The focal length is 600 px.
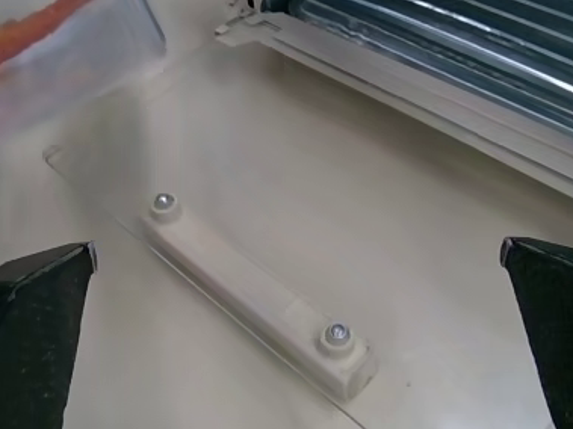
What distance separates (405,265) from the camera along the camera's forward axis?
26.7cm

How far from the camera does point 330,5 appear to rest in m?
0.33

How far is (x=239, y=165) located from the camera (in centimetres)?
31.9

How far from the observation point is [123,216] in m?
0.31

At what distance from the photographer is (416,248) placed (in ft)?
0.89

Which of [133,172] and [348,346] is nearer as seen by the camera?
[348,346]

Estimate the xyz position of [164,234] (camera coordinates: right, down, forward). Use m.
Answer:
(-0.056, 0.009, 0.274)

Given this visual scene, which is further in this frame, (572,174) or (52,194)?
(52,194)

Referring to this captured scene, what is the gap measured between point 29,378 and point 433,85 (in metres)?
0.23

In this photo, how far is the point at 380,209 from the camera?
0.29 m

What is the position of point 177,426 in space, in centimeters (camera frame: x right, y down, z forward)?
(-4.3, 8.4, 23.4)

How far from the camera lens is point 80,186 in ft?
1.07

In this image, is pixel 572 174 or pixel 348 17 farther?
pixel 348 17

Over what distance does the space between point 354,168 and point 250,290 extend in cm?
9.5

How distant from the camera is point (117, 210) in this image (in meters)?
0.31

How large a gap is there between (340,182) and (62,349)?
22.9cm

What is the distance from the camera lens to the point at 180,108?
35.4 cm

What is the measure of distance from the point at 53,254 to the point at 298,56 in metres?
0.24

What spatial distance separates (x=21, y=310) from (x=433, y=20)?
0.28m

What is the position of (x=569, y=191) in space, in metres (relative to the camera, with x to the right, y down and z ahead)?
(0.112, -0.009, 0.236)

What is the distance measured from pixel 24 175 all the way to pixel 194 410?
18.1cm
